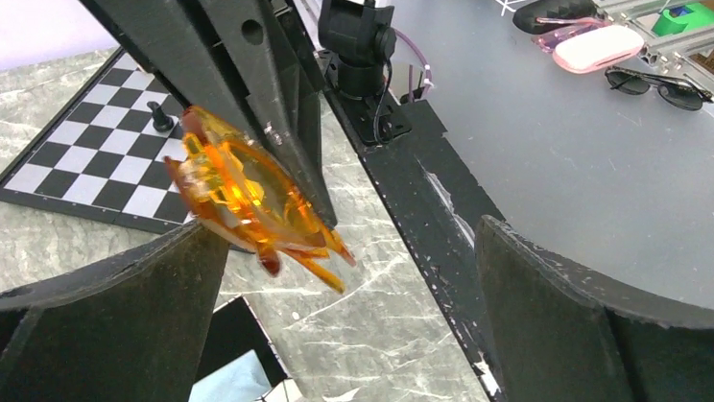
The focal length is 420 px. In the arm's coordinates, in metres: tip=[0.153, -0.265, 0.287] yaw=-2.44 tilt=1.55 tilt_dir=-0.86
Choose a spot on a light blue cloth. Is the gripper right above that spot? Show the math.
Light blue cloth: pixel (236, 383)
Spot straight below the gripper: (362, 384)
Error right in the image ≈ -0.110 m
Error up in the image ≈ -0.003 m
Image right, in the arm's axes = (cos(yaw), sin(yaw)) = (cos(-2.44), sin(-2.44)) = (-0.764, -0.645)
Image up, in the arm's axes = (-sin(yaw), cos(yaw)) = (0.645, -0.764)
Move = error right · image right + error up · image up = -0.110 · (-0.764, -0.645) + (-0.003) · (0.645, -0.764) = (0.082, 0.073) m
Target = tip + move = (0.153, -0.265) + (0.082, 0.073) = (0.235, -0.192) m
Distance to move = √(0.082² + 0.073²) = 0.110 m
Lined up (within 0.02 m)? 0.110 ≥ 0.02, so no
